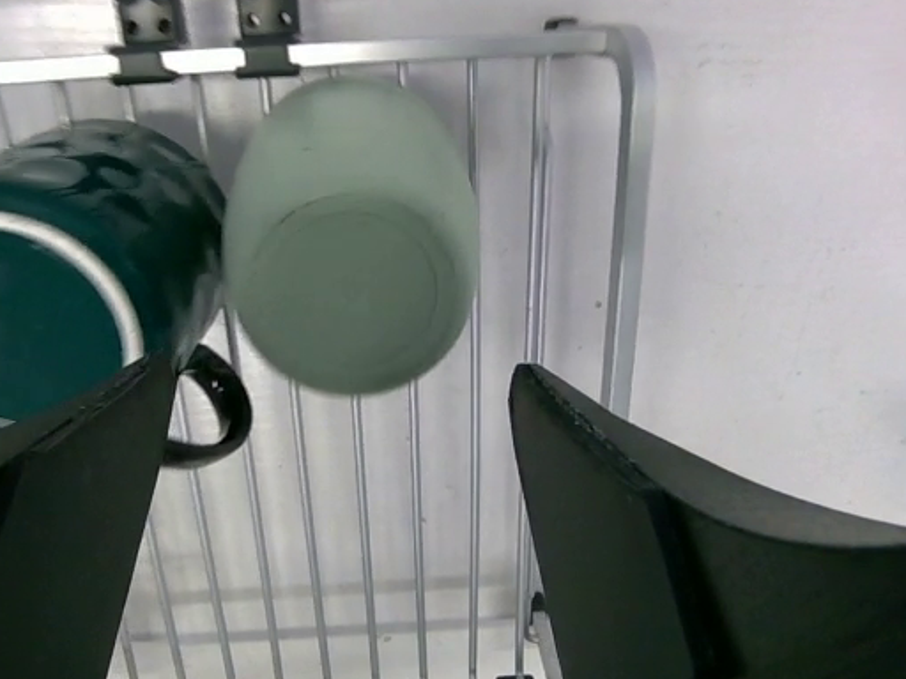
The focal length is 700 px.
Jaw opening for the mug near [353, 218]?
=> The mug near [353, 218]: about 2.2in.
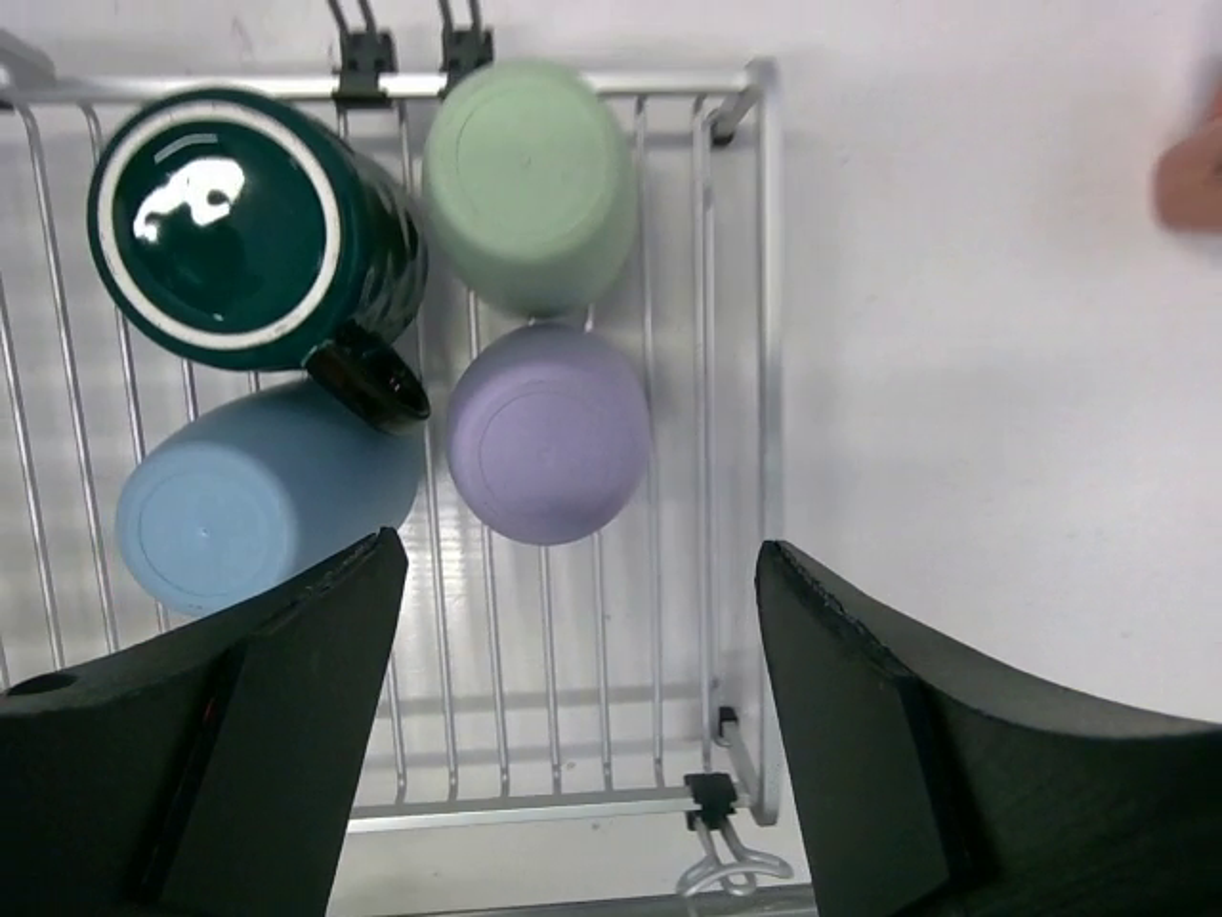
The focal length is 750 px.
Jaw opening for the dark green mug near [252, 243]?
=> The dark green mug near [252, 243]: about 3.0in.
